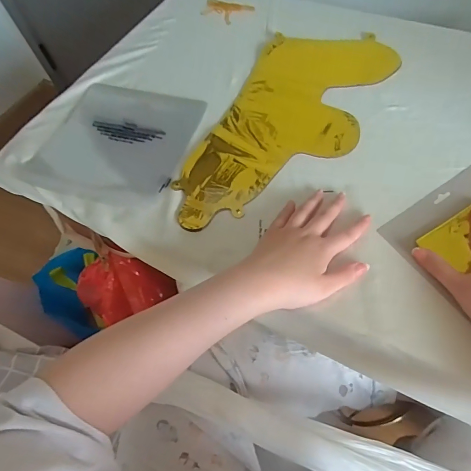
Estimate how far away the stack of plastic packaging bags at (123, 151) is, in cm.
52.2
